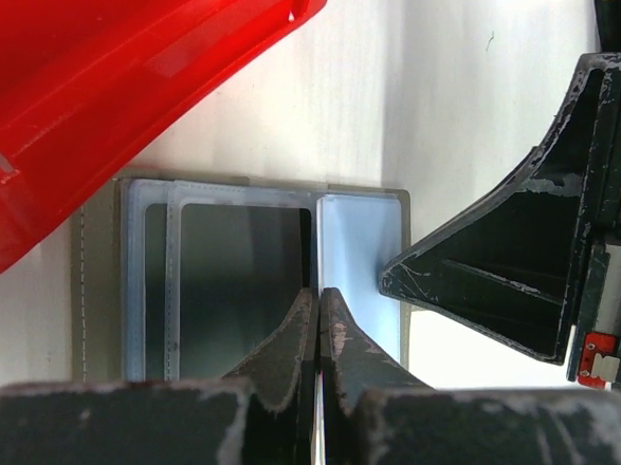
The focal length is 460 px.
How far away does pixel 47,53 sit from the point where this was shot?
~11.9 centimeters

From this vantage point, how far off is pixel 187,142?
~14.9 centimeters

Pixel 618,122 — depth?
~12.2 centimeters

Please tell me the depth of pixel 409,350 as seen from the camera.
~23.6 centimeters

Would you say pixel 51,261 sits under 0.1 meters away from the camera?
no

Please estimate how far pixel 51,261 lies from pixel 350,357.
~8.6 centimeters

